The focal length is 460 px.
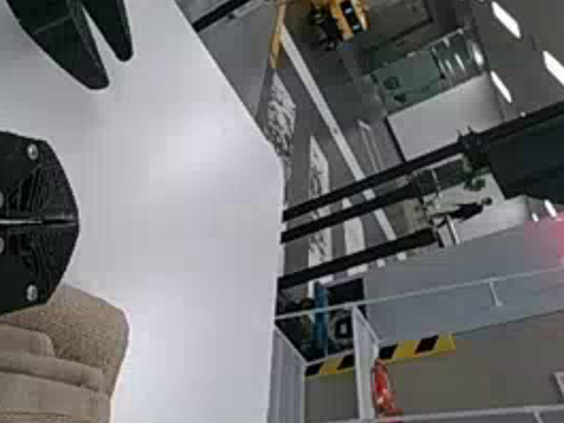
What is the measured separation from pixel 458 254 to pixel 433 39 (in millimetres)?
4773

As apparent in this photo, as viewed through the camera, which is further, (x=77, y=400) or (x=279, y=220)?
(x=279, y=220)

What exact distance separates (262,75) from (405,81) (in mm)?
3610

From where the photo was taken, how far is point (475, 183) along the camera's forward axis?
30.337ft

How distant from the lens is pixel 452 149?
1828mm

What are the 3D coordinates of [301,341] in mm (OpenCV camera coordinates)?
(97, 694, 2481)

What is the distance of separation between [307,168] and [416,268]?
1.557m

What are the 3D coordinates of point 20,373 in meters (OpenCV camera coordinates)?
(-0.128, 0.079, 0.212)

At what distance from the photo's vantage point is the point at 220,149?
551 millimetres

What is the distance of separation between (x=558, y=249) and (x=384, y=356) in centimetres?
92.2

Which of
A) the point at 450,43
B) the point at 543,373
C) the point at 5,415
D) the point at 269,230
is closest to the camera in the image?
the point at 5,415

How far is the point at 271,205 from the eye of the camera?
63.0cm

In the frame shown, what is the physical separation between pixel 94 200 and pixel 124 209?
30mm

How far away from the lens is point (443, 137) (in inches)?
279.35

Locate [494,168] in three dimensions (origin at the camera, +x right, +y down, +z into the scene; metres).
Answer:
(0.779, -0.157, 1.797)

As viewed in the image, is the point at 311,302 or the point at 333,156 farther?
the point at 333,156

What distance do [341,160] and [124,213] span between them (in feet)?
16.009

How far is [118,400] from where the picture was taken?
0.278m

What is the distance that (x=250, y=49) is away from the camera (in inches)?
143.17

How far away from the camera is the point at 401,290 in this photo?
8.134ft

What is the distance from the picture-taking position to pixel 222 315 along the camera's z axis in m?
0.422

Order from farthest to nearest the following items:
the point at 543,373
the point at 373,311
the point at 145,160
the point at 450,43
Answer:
the point at 450,43 → the point at 373,311 → the point at 543,373 → the point at 145,160

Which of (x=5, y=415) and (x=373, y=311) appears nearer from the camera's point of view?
(x=5, y=415)
